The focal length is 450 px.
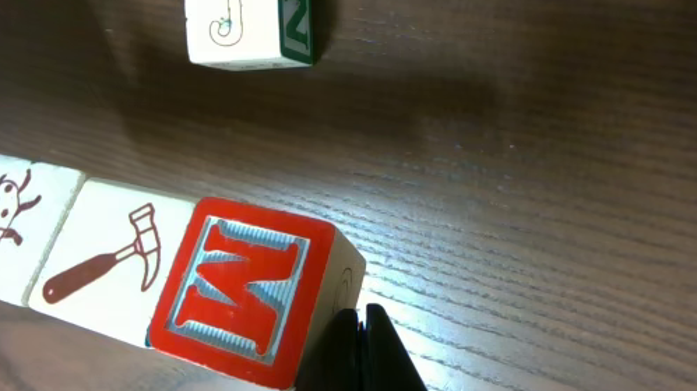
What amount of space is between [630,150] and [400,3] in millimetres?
84

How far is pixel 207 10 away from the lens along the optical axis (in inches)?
5.04

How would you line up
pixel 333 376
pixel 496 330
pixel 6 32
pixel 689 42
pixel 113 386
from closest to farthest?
pixel 333 376 → pixel 689 42 → pixel 496 330 → pixel 6 32 → pixel 113 386

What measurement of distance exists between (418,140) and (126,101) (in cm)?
11.5

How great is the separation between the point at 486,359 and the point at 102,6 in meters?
0.193

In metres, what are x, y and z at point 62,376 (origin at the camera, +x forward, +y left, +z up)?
(0.213, 0.134, -0.084)

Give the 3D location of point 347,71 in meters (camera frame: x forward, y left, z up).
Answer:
(0.152, 0.000, 0.042)

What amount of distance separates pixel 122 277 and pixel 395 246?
90 mm

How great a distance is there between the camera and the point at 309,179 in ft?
0.533

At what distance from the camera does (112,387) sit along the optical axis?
20.6cm

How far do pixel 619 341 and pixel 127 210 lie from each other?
0.150 metres

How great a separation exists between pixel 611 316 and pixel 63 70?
0.727 ft

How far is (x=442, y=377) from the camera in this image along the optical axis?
0.537 feet

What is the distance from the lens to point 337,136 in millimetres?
157

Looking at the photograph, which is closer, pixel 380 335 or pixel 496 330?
pixel 380 335

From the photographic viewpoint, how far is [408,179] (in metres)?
0.153

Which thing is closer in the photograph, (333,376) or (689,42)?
(333,376)

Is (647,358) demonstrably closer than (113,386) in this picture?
Yes

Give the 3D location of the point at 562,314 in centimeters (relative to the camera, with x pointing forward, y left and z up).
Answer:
(14.9, -7.0, -3.9)

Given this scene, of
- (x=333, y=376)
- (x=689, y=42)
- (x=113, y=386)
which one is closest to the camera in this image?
(x=333, y=376)

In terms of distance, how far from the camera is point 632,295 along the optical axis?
0.466 ft

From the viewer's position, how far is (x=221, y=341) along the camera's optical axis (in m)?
0.083

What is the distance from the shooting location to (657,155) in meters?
0.133
